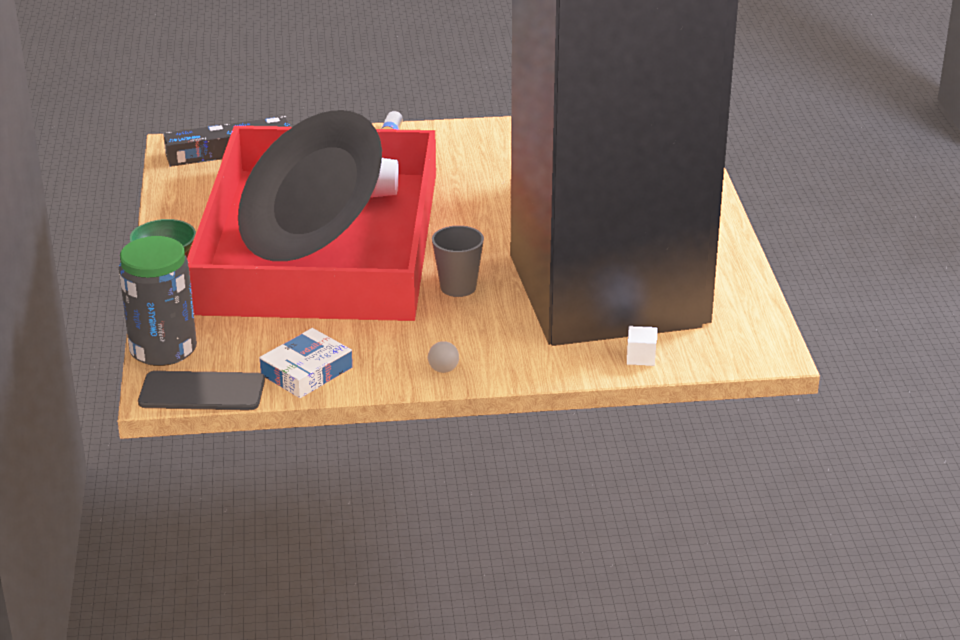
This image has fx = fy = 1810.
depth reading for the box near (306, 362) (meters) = 2.25
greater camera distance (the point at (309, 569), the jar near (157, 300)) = point at (309, 569)
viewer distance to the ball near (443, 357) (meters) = 2.26
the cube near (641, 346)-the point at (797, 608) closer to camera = cube near (641, 346)
